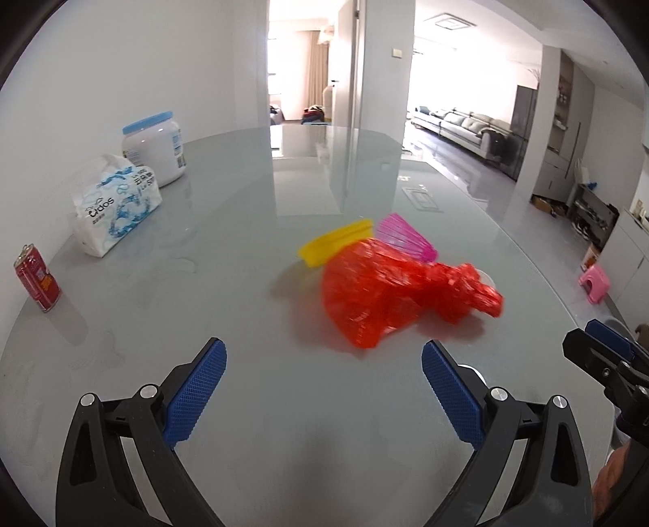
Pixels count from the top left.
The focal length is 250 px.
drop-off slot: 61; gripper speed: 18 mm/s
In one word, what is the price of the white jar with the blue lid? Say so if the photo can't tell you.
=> Unknown
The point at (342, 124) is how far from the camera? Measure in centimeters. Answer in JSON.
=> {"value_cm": 230.8}
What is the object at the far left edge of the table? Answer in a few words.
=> A small red can
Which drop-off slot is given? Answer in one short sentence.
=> The drop-off slot is 61.
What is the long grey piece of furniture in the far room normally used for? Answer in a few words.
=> Sitting and relaxing
